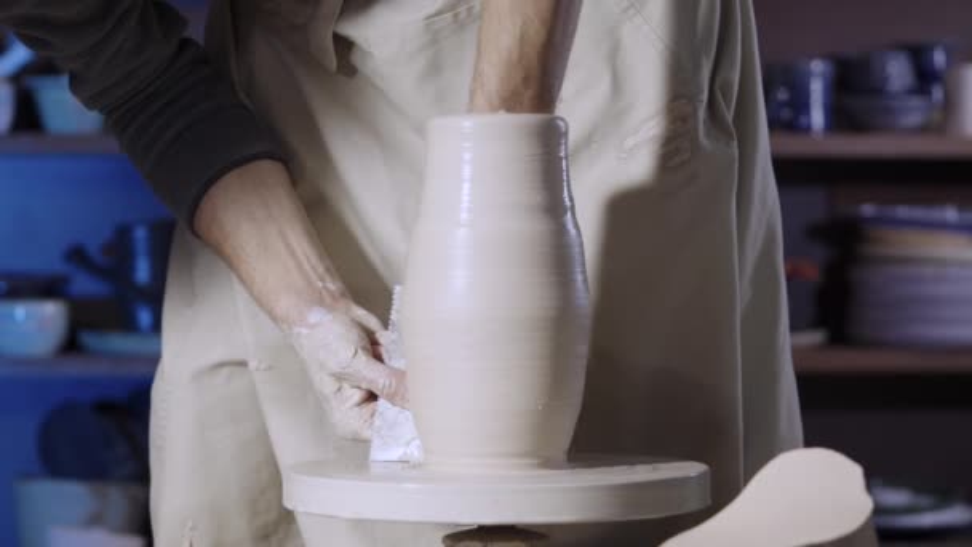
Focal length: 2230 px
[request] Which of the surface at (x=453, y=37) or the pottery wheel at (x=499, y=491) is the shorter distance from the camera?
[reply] The pottery wheel at (x=499, y=491).
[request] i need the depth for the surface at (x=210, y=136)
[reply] 215.4 centimetres.
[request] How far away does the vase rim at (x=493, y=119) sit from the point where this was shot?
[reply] 175.5 centimetres.
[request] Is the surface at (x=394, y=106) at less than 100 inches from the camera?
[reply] Yes.
